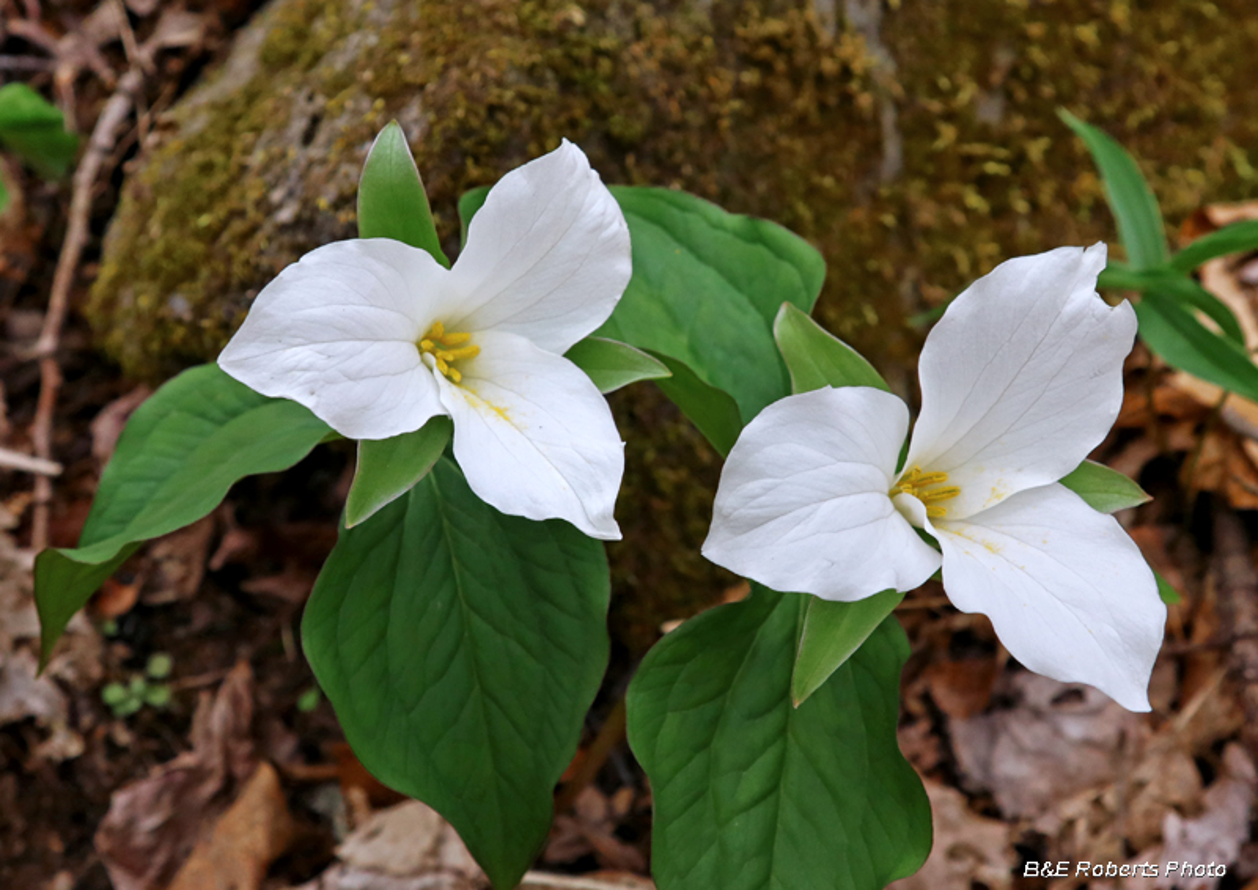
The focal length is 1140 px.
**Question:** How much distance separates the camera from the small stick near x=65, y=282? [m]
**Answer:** 0.364 m

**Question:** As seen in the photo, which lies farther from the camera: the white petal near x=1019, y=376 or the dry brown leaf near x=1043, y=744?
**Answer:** the dry brown leaf

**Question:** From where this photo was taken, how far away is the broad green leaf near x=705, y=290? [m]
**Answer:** 0.258 m

